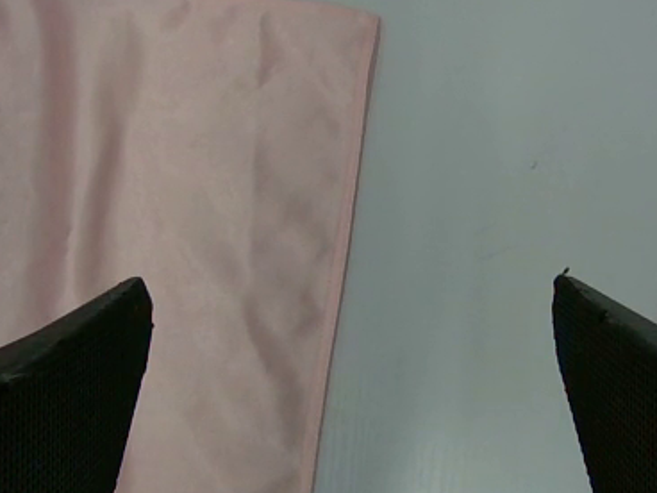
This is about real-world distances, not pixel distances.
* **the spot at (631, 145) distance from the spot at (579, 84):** 4.3 cm
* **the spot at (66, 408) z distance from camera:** 11.0 cm
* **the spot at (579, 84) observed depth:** 37.5 cm
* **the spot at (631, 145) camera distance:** 36.8 cm
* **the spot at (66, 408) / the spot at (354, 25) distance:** 31.6 cm
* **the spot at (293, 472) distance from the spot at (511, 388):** 11.5 cm
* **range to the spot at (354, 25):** 38.3 cm
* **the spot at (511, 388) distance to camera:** 35.3 cm
